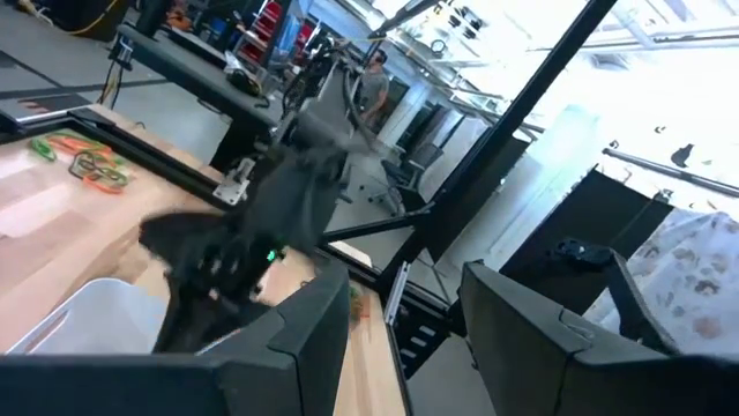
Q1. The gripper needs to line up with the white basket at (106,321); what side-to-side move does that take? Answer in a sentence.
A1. Taken left-right from the claw, the white basket at (106,321) is located 286 mm left.

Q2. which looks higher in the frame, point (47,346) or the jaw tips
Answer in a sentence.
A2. In the frame, the jaw tips appear higher than point (47,346).

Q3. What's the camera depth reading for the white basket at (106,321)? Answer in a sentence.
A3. The range from the camera to the white basket at (106,321) is 383 mm.

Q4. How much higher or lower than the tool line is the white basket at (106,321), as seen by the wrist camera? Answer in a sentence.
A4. From the hand camera's perspective, the white basket at (106,321) is offset from the gripper centerline by 182 mm down.

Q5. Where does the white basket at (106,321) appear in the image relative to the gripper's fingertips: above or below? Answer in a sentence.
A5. In the image, the white basket at (106,321) is below the gripper's fingertips.

